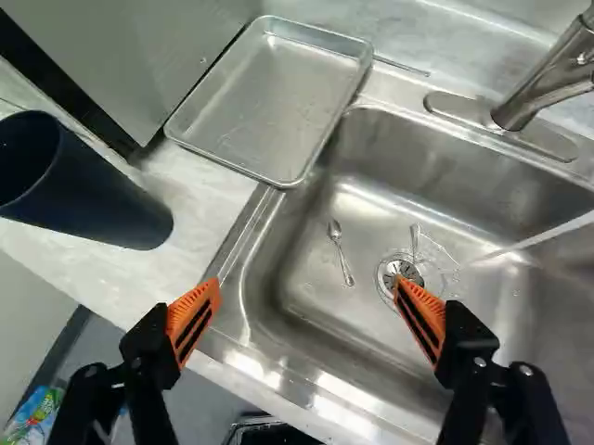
What depth would a depth sensor at the camera report for pixel <539, 420> (cm)? Leave out the unit. 7.8
Tell me: pixel <468, 152> or the cup located at <88, 190>, which is nearer the camera? cup located at <88, 190>
Estimate the distance between the camera and pixel <265, 27>. I need it in cm. Leave out the unit. 41.7
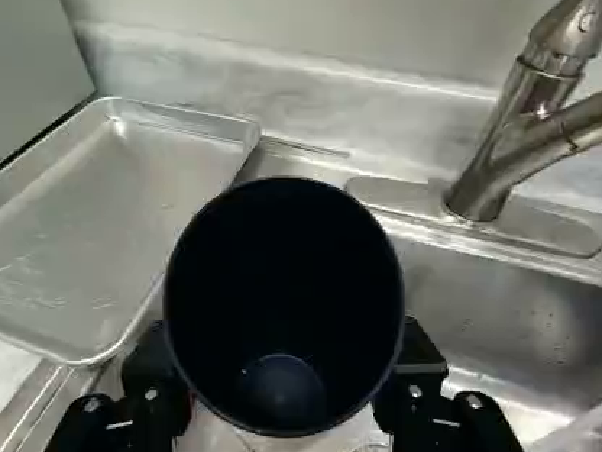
What depth would a depth sensor at the camera report for the sink located at <484, 302> (cm)? Leave out the unit. 38.4
Tell me: the dark cup located at <284, 313> or the metal tray located at <93, 220>, which is nearer the camera? dark cup
Estimate the distance between the camera and the faucet located at <513, 149>. I need it in cm. Leave out the unit. 28.7
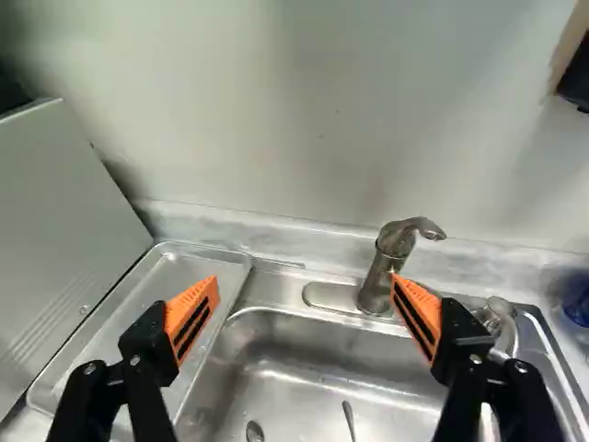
What depth would a depth sensor at the camera report for the faucet located at <375, 275> (cm)? Leave out the unit. 32.6
Tell me: pixel <469, 234> or pixel <478, 145>, which is nearer the camera? pixel <478, 145>
Estimate the distance between the camera and pixel <526, 85>. I need it in cm. Leave out the unit. 23.6
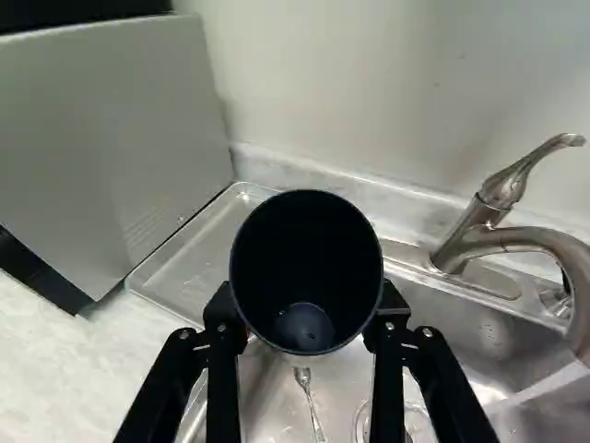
What depth would a depth sensor at the camera report for the dark blue round cup located at <307, 216> (cm)? Leave out the unit. 14.9
Tell me: pixel <136, 372> or pixel <430, 279>, which is nearer the camera? pixel <136, 372>
Estimate the distance between the camera and the shallow metal tray located at <190, 264>. I need it in cm. Leave out the unit. 39.2
